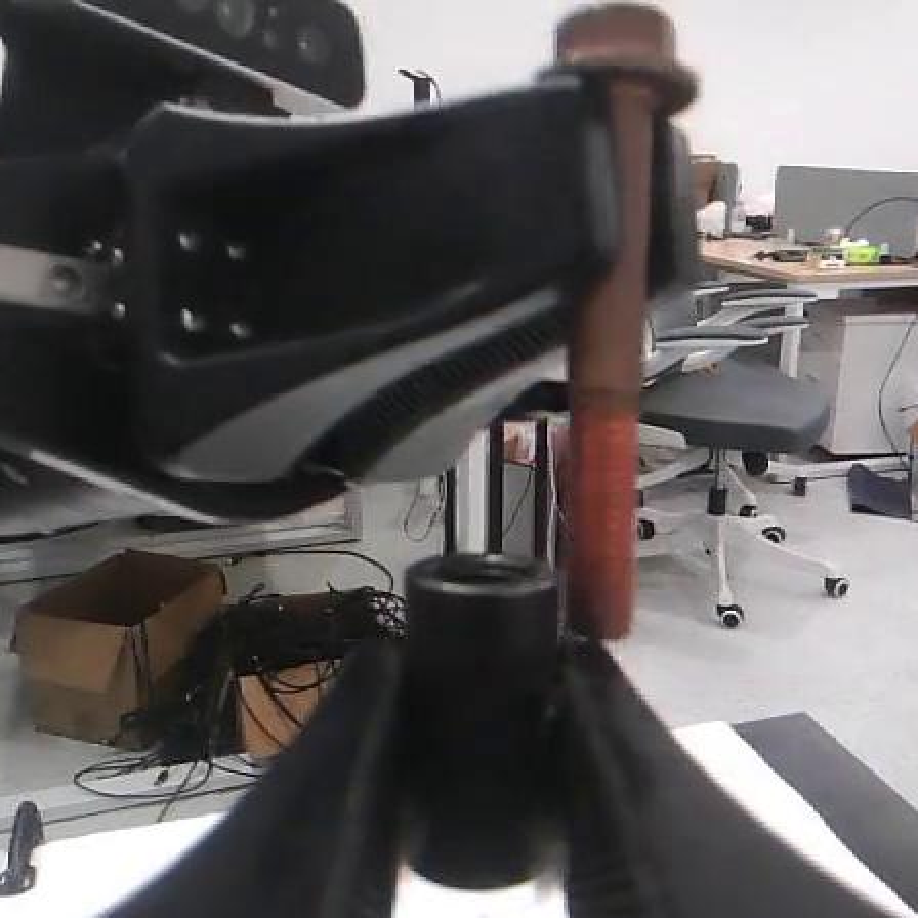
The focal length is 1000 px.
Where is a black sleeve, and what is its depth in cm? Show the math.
Pixel: (482, 615)
Edge pixels: (472, 890), (484, 554)
Apparent span = √((484 - 472)² + (890 - 554)²) = 336 px
Real span ≈ 3.4 cm
Depth = focal length × real span / apparent span = 1000 × 3.4 / 336 = 10.1 cm
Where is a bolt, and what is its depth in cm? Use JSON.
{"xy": [605, 470], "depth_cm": 11.4}
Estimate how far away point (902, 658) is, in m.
2.369
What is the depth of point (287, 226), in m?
0.142
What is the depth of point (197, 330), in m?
0.146
